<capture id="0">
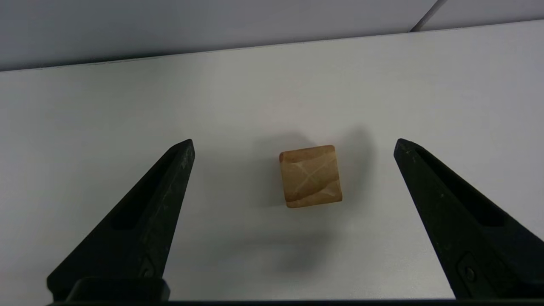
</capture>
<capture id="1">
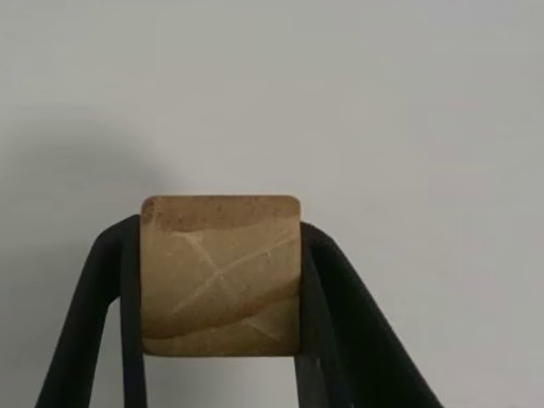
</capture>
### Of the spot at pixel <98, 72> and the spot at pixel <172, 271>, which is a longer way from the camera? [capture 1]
The spot at pixel <98, 72>.

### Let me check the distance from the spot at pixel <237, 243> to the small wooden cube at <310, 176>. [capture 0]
They're about 5.9 cm apart.

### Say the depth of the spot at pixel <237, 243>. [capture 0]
The depth is 15.1 cm.

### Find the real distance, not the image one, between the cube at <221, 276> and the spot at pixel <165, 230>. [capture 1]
Around 1.2 cm, point to point.

